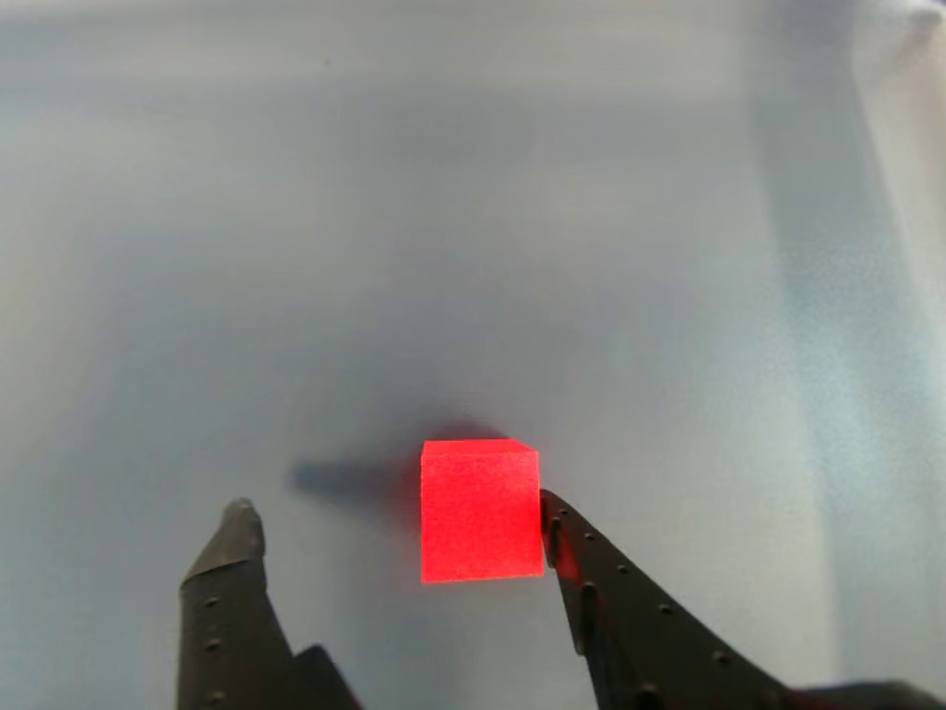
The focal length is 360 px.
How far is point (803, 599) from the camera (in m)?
0.137
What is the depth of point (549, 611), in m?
0.132
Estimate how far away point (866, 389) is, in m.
0.146
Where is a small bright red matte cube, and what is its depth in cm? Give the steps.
Location: (470, 548)
Endpoints: (421, 512), (538, 508)
Size in the image = √((538 − 421)² + (512 − 508)²) = 117 px
Actual size ≈ 3.4 cm
Distance from the camera = focal length × actual size / size in the image = 360 × 3.4 / 117 = 10.5 cm
